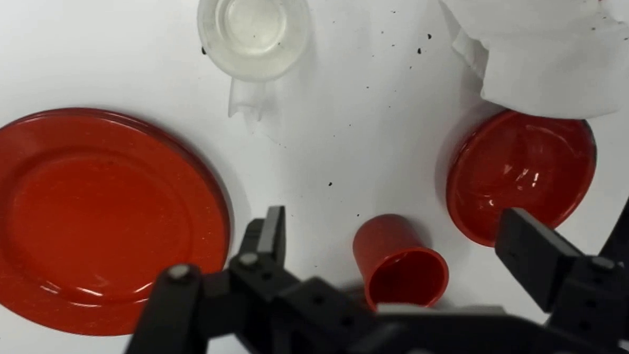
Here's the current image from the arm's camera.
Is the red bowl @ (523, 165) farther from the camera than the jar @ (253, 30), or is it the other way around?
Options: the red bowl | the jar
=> the red bowl
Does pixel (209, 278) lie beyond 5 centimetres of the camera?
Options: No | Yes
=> Yes
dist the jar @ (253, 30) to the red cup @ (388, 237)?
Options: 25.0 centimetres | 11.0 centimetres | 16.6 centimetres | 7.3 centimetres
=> 25.0 centimetres
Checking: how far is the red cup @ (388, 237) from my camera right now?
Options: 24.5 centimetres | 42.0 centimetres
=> 42.0 centimetres
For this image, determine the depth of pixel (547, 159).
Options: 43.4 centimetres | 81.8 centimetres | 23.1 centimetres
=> 43.4 centimetres
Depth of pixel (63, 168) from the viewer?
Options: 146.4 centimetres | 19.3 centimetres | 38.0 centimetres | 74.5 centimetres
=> 38.0 centimetres
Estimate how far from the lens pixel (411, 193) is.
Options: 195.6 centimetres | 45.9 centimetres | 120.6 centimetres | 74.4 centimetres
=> 45.9 centimetres
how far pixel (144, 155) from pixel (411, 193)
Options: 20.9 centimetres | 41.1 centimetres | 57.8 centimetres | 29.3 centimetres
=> 29.3 centimetres
